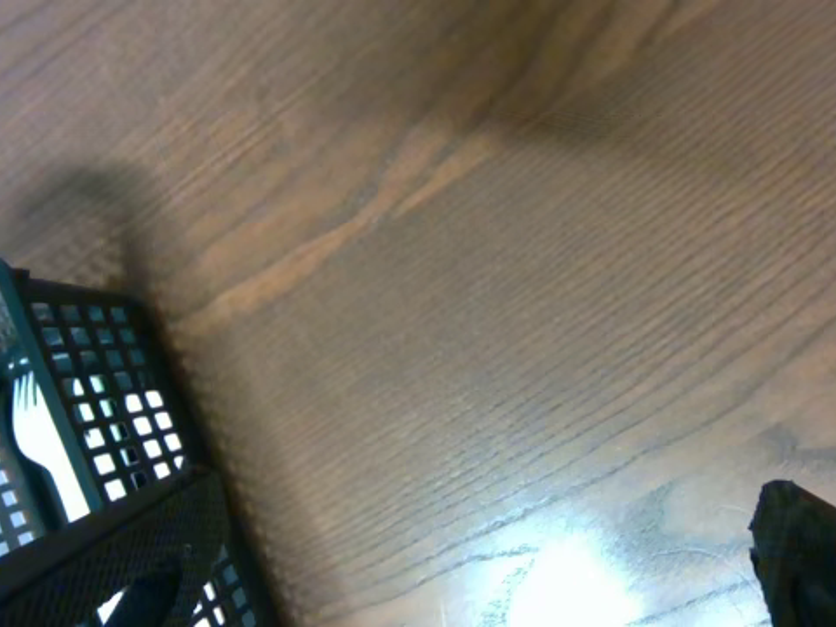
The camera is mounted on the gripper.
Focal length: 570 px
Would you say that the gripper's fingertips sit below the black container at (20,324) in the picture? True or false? True
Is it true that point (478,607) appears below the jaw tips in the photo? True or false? True
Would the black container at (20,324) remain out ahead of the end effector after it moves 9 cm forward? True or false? True
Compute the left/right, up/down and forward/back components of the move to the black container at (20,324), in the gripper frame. 19.5 cm left, then 3.1 cm down, then 13.7 cm forward
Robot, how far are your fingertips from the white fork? Around 34.1 cm
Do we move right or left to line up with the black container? Left
